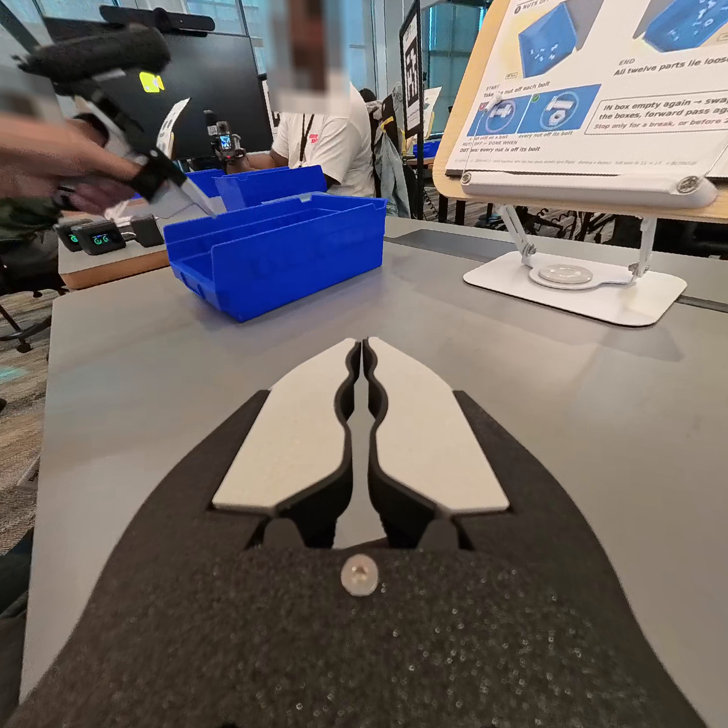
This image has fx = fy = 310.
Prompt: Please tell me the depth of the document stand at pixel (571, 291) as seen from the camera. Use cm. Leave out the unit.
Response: 38.2

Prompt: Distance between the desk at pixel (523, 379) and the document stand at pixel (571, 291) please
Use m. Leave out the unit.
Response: 0.198

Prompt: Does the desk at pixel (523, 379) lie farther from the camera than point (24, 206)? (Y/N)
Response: N.

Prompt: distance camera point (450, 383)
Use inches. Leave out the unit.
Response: 10.7

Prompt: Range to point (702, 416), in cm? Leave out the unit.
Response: 21.7

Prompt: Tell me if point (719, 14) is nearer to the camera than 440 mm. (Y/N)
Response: Y.

